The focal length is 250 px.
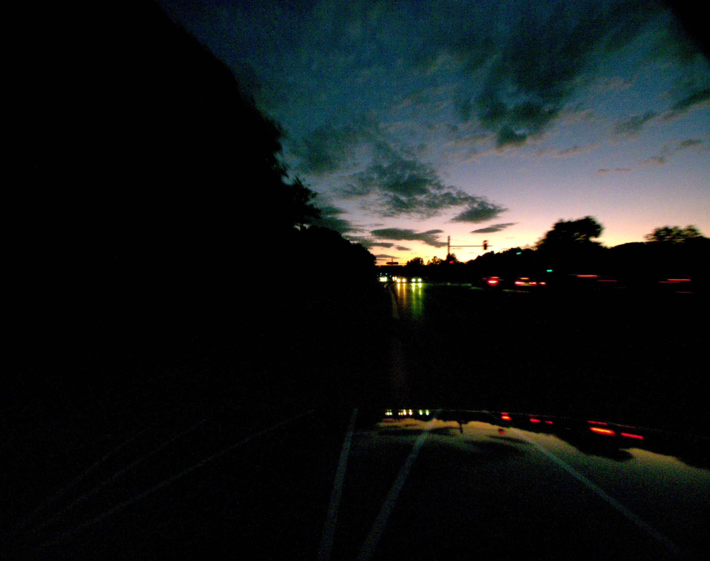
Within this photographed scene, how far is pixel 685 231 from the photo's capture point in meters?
49.0

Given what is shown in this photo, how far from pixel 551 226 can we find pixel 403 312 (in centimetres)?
5690

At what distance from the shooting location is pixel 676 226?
5026cm

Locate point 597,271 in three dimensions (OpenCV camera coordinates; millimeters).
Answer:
(41103, -1920, 42464)

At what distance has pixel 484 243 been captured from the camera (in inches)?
1378

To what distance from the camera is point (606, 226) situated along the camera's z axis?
40412 mm

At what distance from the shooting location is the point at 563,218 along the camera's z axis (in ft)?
138

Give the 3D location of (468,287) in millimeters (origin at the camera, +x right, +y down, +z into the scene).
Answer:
(12219, 501, 27183)

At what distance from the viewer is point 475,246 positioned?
35.4 metres

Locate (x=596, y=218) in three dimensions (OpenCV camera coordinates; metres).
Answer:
(38.77, -10.44, 40.23)

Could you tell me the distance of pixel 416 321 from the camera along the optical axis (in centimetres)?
901

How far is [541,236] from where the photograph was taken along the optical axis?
54334 mm

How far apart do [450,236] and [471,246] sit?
3.28m

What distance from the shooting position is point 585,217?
4030 centimetres
